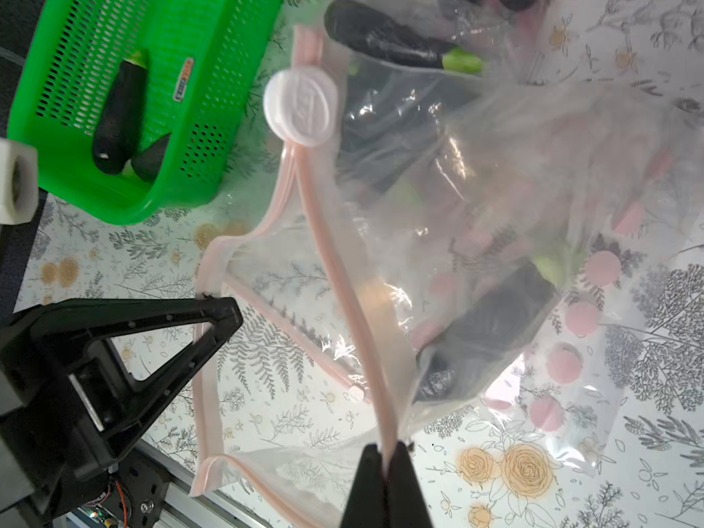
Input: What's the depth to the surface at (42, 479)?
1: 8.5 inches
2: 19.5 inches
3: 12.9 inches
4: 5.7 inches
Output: 4
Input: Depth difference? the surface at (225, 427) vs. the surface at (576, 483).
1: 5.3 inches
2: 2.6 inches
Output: 1
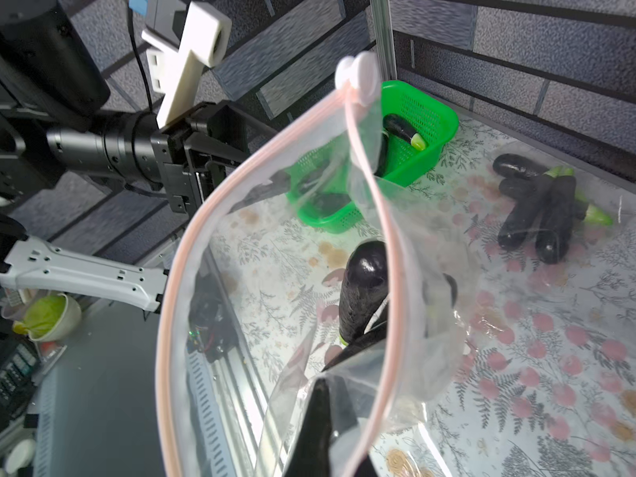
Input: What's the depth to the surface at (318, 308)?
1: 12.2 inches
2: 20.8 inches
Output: 2
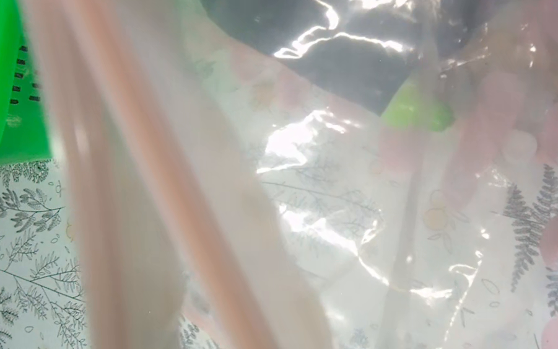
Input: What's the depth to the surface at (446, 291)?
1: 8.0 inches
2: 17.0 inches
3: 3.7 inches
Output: 1
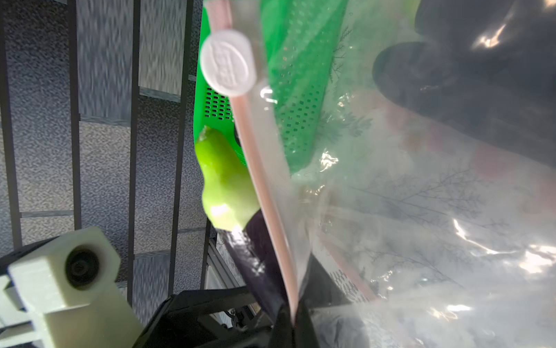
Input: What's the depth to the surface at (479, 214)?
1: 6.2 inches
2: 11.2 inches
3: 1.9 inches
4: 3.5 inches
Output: 1
